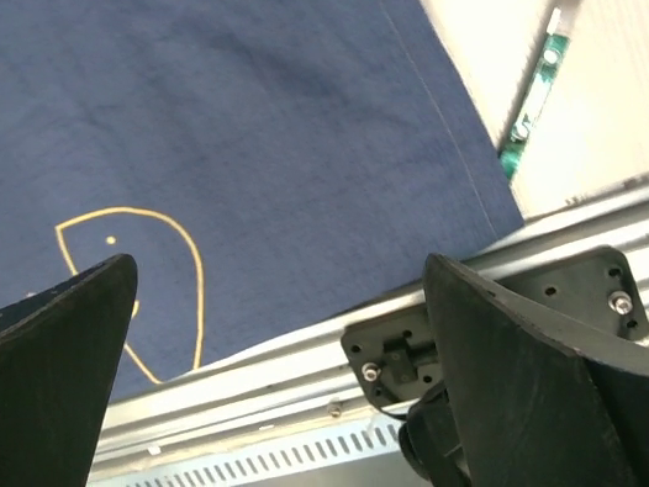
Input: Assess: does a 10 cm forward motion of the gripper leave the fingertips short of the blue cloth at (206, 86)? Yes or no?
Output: yes
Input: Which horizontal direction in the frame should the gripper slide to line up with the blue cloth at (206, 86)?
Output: left
